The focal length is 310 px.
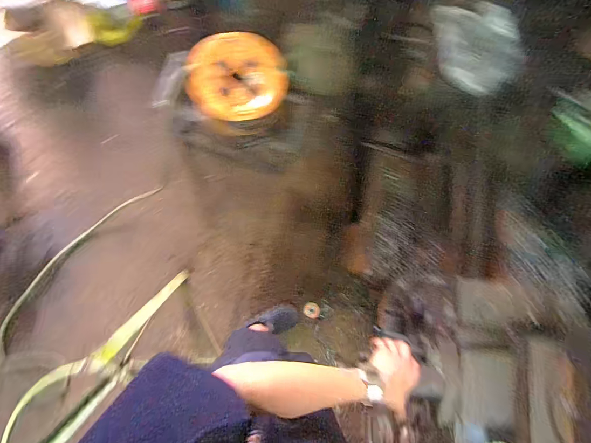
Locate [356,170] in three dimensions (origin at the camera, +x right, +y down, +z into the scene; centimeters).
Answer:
(27.0, -22.7, 136.1)

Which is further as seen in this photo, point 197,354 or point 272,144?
point 272,144

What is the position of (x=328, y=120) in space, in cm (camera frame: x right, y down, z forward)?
(14.5, -44.1, 135.4)

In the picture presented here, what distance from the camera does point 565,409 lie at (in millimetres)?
576

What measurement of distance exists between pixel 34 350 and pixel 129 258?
1.619 ft

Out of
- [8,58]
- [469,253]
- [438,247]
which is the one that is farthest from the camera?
[8,58]

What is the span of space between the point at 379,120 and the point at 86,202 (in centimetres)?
134.6

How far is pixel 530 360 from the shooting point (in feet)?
2.05

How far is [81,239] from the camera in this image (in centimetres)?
126.7

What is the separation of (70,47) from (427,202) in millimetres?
1588

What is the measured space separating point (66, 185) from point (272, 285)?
3.397 feet

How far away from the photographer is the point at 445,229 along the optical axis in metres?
1.01

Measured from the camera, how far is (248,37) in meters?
0.95

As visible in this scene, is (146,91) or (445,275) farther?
(146,91)

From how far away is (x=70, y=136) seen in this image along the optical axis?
1368 mm

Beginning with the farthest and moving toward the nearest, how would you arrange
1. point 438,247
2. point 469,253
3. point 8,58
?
1. point 8,58
2. point 438,247
3. point 469,253

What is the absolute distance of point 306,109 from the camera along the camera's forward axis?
53.01 inches

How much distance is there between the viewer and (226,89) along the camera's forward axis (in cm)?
103.6

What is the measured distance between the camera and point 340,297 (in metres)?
1.44

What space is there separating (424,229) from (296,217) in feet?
1.95

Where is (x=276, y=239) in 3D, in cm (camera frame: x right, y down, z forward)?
(-9.1, 8.4, 147.4)

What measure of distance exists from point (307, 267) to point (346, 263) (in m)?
0.19

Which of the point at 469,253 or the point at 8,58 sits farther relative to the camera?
the point at 8,58
